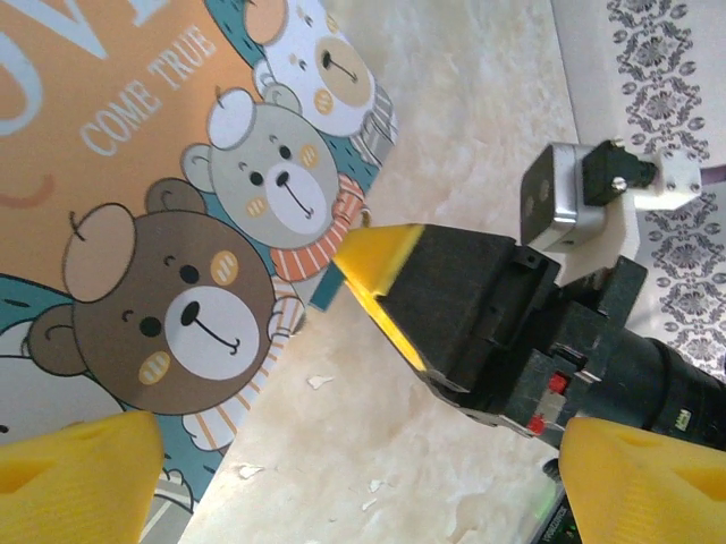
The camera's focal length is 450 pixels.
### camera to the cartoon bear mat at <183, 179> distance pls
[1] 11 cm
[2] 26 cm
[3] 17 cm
[1] 11 cm

